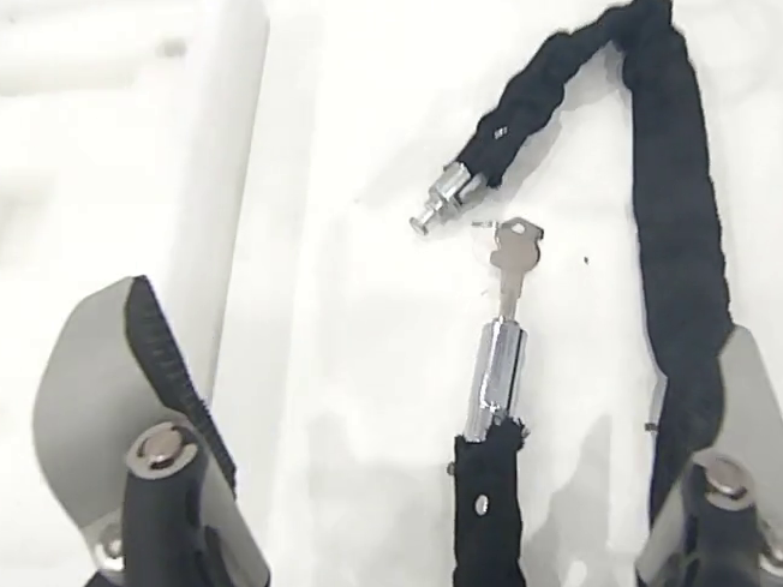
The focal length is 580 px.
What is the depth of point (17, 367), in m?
0.232
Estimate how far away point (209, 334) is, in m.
0.256
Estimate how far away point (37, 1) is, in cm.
29.6
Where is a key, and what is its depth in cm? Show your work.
Pixel: (515, 253)
Edge pixels: (500, 318), (523, 220)
Size in pixels = √((523 - 500)² + (318 - 220)²) = 101 px
Actual size ≈ 4.6 cm
Depth = focal length × actual size / size in pixels = 580 × 4.6 / 101 = 26.4 cm
